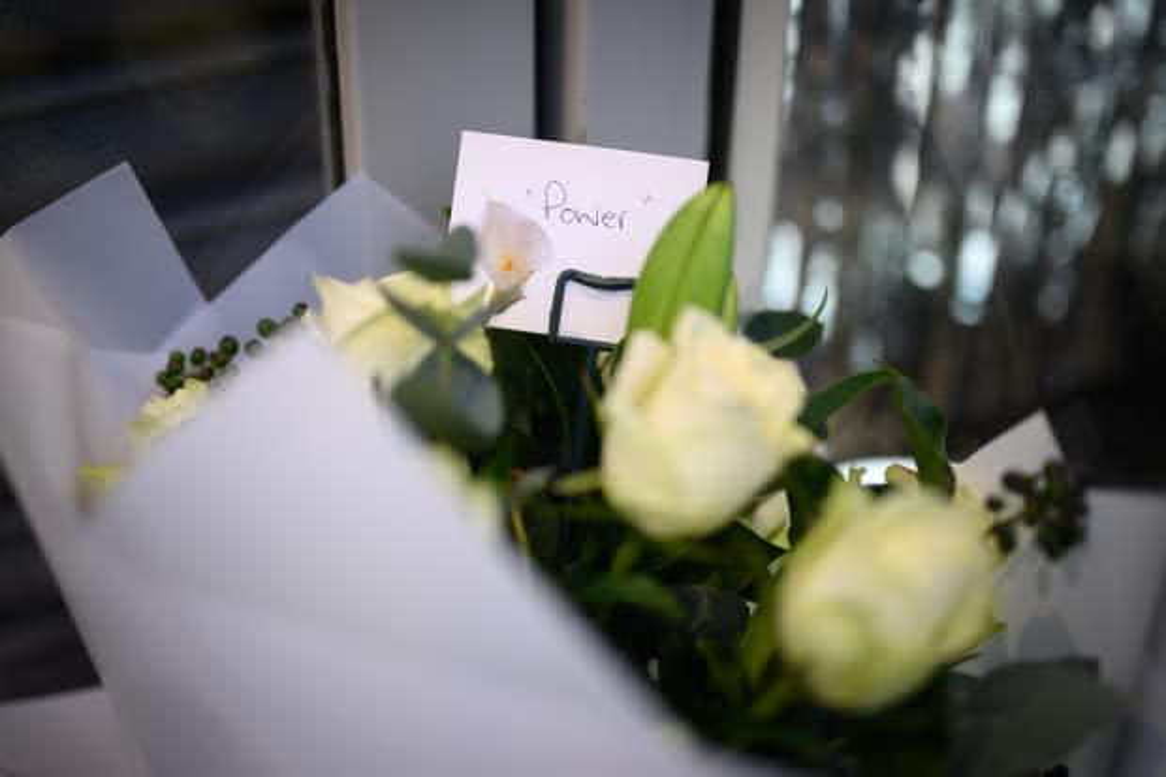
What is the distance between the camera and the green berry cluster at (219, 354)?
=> 63.5 cm.
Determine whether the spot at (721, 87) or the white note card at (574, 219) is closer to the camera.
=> The white note card at (574, 219).
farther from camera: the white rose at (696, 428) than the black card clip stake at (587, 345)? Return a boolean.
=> False
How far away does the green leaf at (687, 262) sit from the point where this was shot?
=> 54.7 cm.
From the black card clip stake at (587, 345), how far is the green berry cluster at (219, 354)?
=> 15.3 cm.
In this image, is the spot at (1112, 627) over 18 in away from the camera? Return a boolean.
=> True
